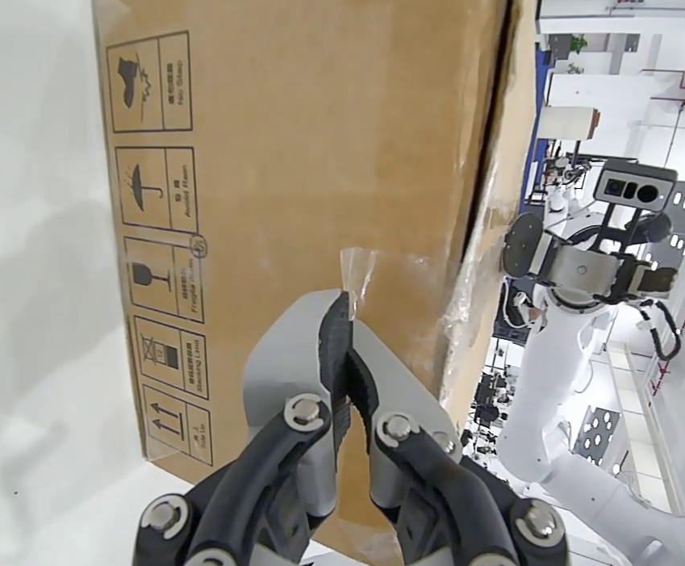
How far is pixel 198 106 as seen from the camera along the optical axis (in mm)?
147

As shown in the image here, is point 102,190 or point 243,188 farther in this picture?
point 102,190

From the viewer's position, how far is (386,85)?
4.61 inches

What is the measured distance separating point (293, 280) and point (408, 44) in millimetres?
81

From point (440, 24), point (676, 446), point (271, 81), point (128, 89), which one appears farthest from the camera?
point (676, 446)

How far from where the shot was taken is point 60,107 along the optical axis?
157 mm

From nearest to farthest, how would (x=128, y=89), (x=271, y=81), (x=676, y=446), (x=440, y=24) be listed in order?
(x=440, y=24) → (x=271, y=81) → (x=128, y=89) → (x=676, y=446)

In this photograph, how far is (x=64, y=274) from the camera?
165 millimetres

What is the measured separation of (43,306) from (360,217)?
0.138 meters

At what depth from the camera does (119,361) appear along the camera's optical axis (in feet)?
0.636

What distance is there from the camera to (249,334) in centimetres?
15.8

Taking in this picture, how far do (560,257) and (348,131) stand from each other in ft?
1.100

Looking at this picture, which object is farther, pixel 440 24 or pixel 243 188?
pixel 243 188

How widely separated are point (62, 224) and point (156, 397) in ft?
0.304

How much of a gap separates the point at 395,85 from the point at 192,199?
89 mm

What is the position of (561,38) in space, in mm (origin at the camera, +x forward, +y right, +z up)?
(6491, 3575, 4004)

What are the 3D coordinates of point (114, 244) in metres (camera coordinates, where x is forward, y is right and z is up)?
(0.184, -0.108, 0.019)

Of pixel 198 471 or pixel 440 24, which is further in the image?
pixel 198 471

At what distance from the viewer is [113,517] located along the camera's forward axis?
0.646 feet

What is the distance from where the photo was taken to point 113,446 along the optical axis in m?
0.194

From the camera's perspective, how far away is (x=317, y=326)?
9.7 cm

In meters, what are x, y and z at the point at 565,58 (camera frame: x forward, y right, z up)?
(6.583, 3.697, 3.729)

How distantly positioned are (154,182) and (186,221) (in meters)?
0.023
